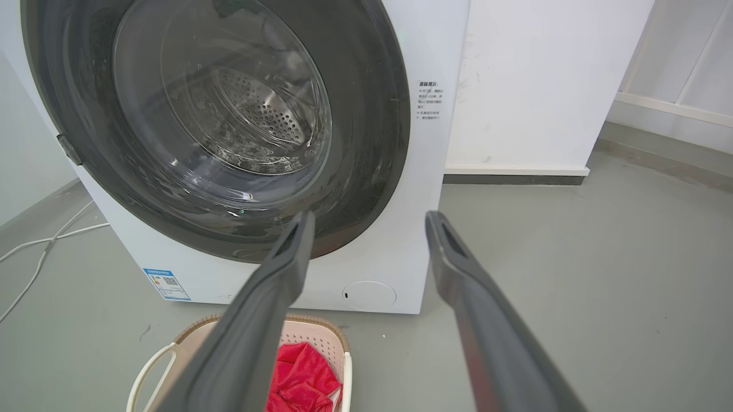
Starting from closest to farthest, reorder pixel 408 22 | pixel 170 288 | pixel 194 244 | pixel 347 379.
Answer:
pixel 408 22 → pixel 347 379 → pixel 194 244 → pixel 170 288

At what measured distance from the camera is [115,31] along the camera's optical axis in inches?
12.61

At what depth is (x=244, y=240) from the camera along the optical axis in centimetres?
47.6

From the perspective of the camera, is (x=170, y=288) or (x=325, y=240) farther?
(x=170, y=288)

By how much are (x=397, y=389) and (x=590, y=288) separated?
0.550 meters

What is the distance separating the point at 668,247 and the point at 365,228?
972mm

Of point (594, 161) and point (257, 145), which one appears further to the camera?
point (594, 161)

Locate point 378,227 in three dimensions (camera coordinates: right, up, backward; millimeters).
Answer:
(24, -41, -474)

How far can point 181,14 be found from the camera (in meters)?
0.329

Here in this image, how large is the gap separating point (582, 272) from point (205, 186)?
90.7 cm

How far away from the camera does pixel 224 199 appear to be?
46.7cm

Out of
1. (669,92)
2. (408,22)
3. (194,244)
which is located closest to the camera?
(408,22)

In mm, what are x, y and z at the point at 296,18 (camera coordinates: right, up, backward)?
(-68, 188, -283)

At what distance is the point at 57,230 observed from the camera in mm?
960

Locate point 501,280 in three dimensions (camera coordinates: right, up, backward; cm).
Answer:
(35.6, -20.2, -72.1)

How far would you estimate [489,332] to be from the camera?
0.221 ft

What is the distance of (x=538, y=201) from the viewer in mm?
986

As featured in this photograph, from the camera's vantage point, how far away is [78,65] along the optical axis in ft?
1.091

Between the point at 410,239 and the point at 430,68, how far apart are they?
0.893ft

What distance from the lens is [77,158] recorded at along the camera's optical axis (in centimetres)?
39.3

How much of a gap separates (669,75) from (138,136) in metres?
1.656

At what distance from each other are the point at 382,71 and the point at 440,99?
9.1 cm
